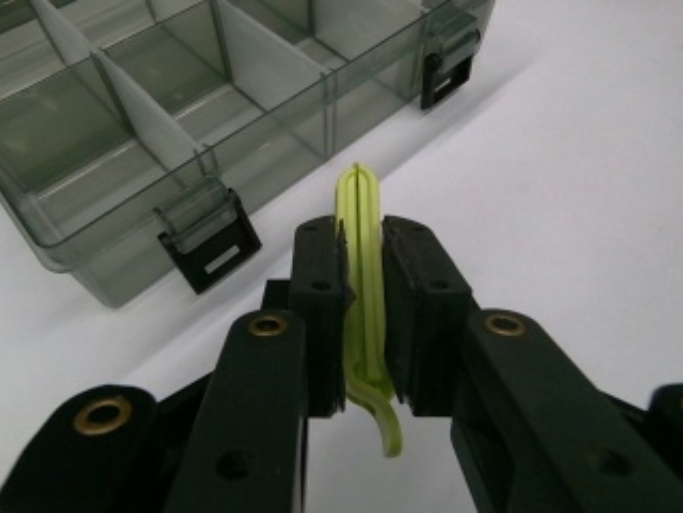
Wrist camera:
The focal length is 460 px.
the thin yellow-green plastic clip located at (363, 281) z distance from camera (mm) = 97
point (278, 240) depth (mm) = 165
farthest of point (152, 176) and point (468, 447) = point (152, 176)
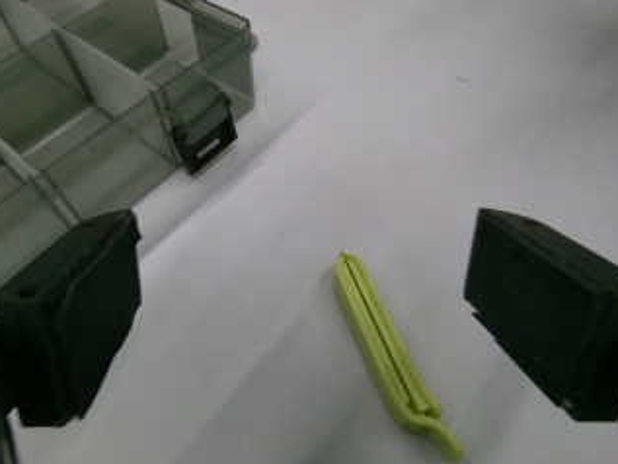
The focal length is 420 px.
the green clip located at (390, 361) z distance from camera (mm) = 126
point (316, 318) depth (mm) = 145
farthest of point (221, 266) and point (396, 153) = point (396, 153)
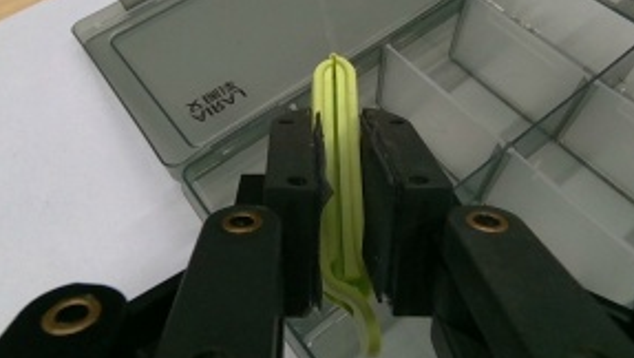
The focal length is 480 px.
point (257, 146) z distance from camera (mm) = 197
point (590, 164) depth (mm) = 207
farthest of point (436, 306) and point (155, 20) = point (155, 20)
